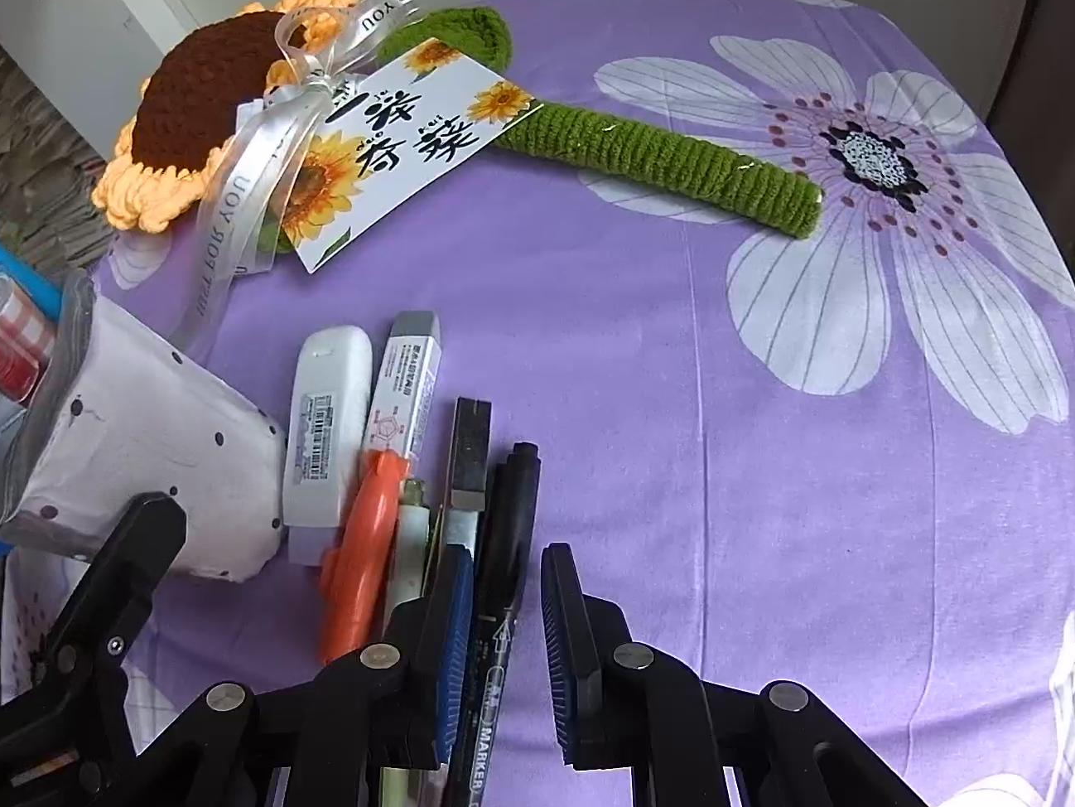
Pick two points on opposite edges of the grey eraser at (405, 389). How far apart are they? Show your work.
Real span ≈ 1.8 cm
Opposite edges: (376, 383), (432, 395)
Span in pixels = √((432 − 376)² + (395 − 383)²) = 57 px
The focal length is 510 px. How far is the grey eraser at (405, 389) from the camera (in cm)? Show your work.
Depth = focal length × real span / span in pixels = 510 × 1.8 / 57 = 16.1 cm
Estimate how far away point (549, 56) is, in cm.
22.3
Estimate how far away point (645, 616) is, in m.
0.125
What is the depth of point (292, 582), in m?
0.149
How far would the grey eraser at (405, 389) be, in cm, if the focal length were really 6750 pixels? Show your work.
Depth = focal length × real span / span in pixels = 6750 × 1.8 / 57 = 213.2 cm
